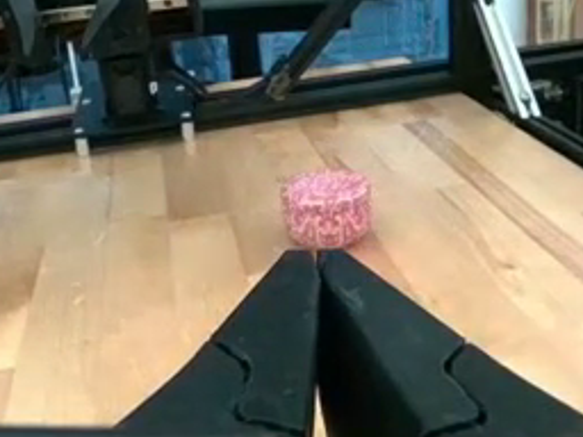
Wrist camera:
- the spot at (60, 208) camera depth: 62.2 cm
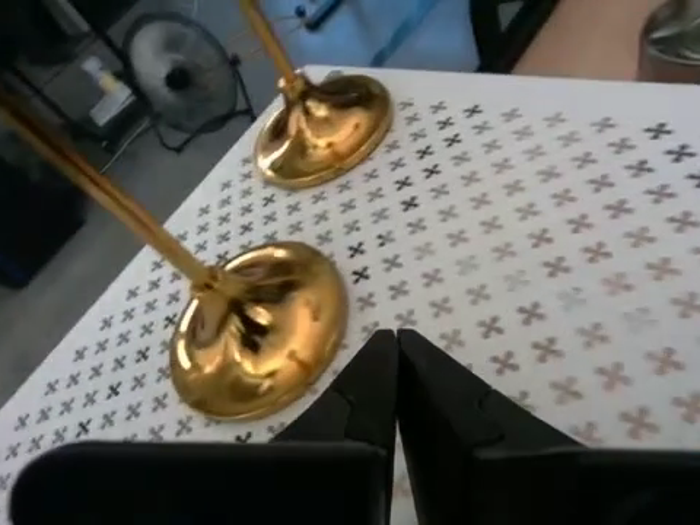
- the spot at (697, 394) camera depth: 10.3 cm
